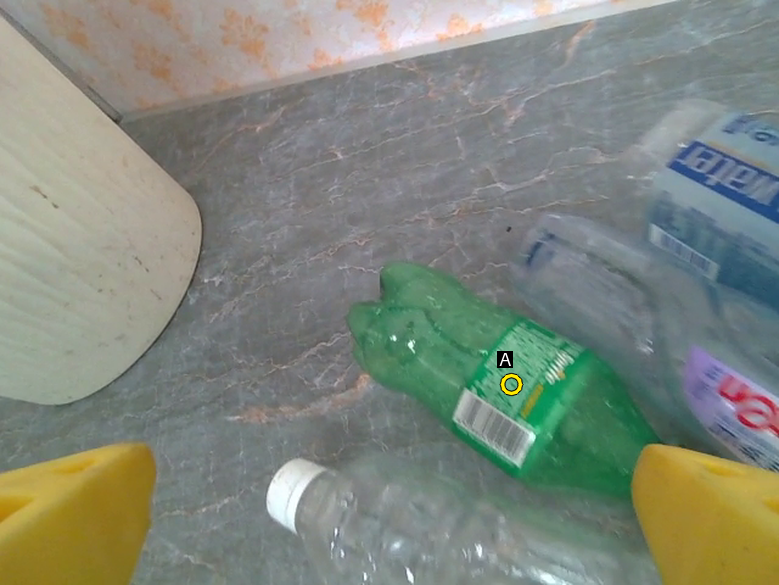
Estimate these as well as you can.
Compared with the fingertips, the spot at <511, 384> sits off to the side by 44 millimeters right.
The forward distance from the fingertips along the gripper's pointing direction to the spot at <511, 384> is 76 millimeters.
